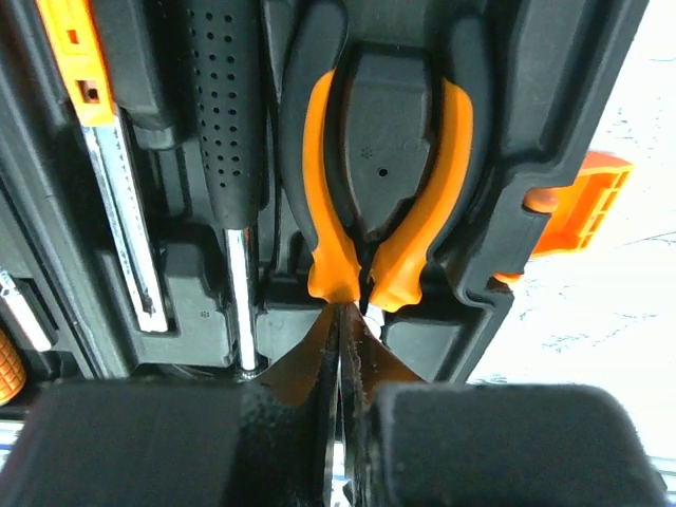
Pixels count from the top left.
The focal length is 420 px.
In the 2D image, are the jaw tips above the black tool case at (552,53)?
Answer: No.
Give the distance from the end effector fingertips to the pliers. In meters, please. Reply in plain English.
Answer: 0.074 m away.
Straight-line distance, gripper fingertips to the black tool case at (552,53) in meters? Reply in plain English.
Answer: Around 0.099 m, I'd say.
